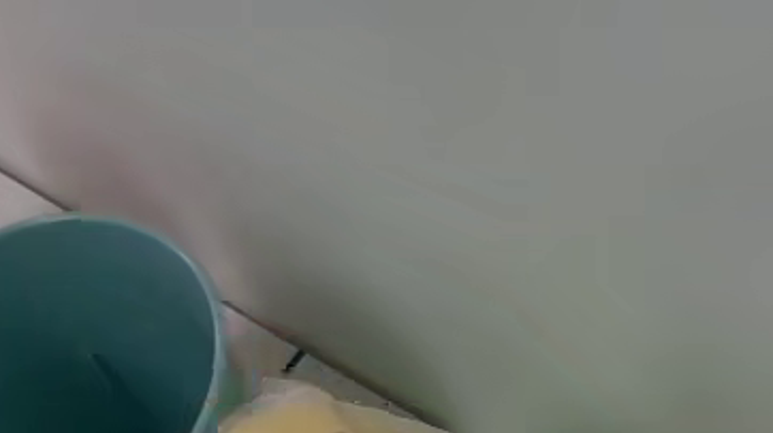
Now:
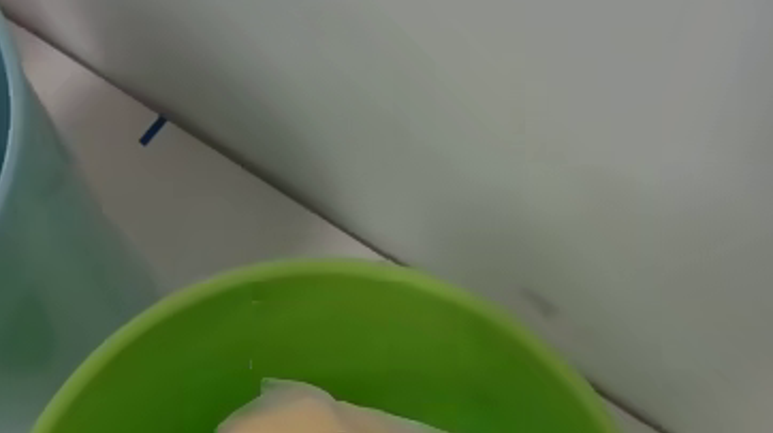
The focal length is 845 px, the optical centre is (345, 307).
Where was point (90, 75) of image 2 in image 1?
[242, 321]
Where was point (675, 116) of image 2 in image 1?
[725, 324]
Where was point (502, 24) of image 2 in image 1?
[579, 263]
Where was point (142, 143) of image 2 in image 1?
[285, 375]
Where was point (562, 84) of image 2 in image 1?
[632, 305]
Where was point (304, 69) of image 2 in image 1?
[423, 306]
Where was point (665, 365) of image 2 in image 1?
out of view
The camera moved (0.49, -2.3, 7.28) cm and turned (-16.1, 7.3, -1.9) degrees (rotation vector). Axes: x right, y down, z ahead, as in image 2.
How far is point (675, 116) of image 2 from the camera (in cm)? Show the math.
In image 1: (725, 324)
Lens distortion: small
With the camera's turn undone = (725, 324) rotated by (16.1, -7.3, 1.9) degrees = (614, 97)
Shift in x = 614 - 675 = -61 px
Pixels from centre = 614 - 345 = 269 px
Depth = (focal length × move right - pixels from centre × move ahead) / shift = (845 × 0.49 - 269 × 7.28) / (-61) = (414.05 - 1958.32) / (-61) = -1544.27 / (-61) = 25.3 cm
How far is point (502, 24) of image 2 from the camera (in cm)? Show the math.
In image 1: (579, 263)
Lens distortion: small
With the camera's turn undone = (579, 263) rotated by (16.1, -7.3, 1.9) degrees = (481, 26)
Shift in x = 481 - 502 = -21 px
Pixels from centre = 481 - 345 = 136 px
Depth = (focal length × move right - pixels from centre × move ahead) / shift = (845 × 0.49 - 136 × 7.28) / (-21) = (414.05 - 990.08) / (-21) = -576.03 / (-21) = 27.4 cm
